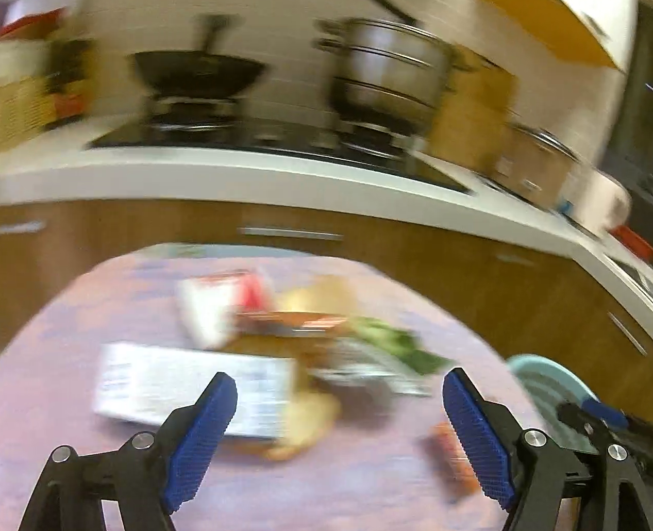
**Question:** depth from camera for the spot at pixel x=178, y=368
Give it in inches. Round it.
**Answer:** Roughly 8 in.

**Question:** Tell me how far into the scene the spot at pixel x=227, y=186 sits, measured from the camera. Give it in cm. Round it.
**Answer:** About 40 cm.

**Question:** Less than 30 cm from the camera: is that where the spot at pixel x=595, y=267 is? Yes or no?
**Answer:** No

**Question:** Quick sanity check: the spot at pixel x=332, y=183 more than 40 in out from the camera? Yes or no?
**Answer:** No

